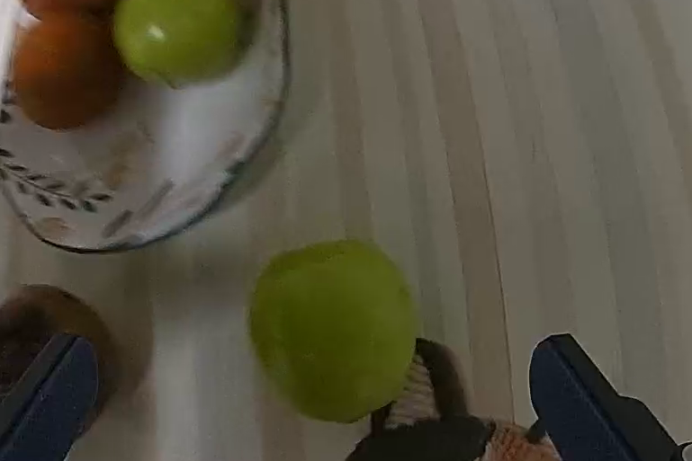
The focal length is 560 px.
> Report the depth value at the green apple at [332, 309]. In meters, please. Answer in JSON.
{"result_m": 0.166}
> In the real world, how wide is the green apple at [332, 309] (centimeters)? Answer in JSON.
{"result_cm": 5.1}
